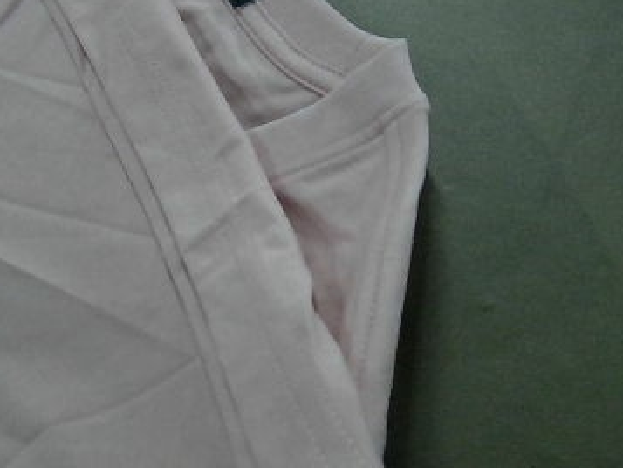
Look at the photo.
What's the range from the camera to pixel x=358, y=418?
18.1 cm.
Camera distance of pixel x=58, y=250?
I'd say 23.4 cm.
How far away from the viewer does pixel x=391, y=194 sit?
Somewhere near 22.7 cm.
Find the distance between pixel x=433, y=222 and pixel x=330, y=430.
I get 7.4 cm.
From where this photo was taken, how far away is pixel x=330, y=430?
17.9 cm.
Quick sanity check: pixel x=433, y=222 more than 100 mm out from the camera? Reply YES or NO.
YES.
